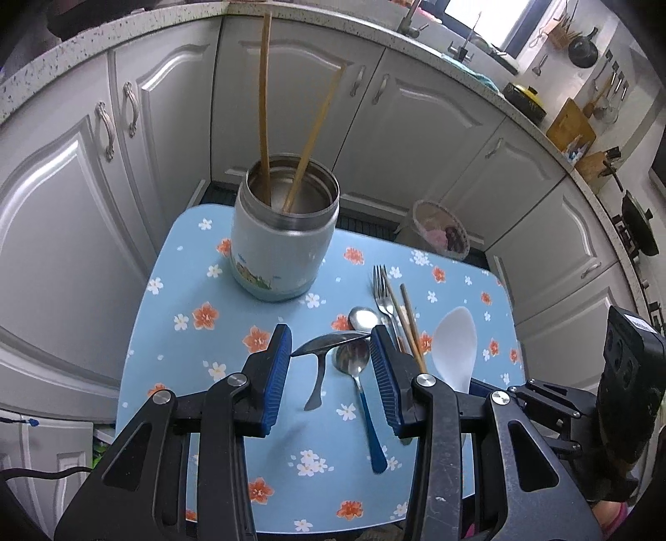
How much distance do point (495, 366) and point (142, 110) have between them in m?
0.763

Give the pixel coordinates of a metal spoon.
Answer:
(323,343)

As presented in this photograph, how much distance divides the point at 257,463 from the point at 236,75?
87.0 cm

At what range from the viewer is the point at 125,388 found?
7.09 inches

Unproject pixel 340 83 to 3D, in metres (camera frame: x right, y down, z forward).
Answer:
(0.032, -0.542, 0.590)

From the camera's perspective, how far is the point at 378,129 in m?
0.720

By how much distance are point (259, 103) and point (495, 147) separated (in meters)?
0.903

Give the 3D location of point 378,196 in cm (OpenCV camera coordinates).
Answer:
(19.7, -30.3, 98.0)

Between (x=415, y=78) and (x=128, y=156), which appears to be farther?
(x=415, y=78)

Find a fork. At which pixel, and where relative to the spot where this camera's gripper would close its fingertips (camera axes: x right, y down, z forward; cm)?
[381, 291], offset (6.8, -1.0, 19.9)

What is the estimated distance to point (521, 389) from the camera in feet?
0.469

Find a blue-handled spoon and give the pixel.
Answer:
[362,387]

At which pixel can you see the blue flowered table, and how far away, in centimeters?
(187, 333), 23.5 centimeters

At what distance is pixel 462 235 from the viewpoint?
913mm

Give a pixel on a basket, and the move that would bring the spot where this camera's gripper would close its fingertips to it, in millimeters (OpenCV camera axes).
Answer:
[441, 230], offset (460, -205, 841)

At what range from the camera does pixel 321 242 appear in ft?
0.731

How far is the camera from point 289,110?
673mm

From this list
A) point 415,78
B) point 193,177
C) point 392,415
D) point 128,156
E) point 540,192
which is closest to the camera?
point 392,415

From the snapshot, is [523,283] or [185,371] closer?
[185,371]

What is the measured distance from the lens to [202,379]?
0.217 meters

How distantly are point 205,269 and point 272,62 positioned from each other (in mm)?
635

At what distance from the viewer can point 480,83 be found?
0.496 metres

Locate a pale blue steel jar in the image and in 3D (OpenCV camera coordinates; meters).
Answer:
(287,232), at (-0.032, -0.030, 0.194)
